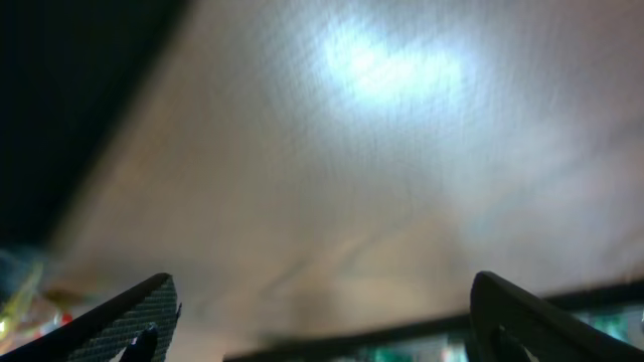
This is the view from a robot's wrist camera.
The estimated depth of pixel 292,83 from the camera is 11.4 centimeters.
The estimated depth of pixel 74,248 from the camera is 22.5 centimeters.
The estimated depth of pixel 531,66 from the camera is 10.6 centimeters.
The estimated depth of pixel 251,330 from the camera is 40.1 centimeters.
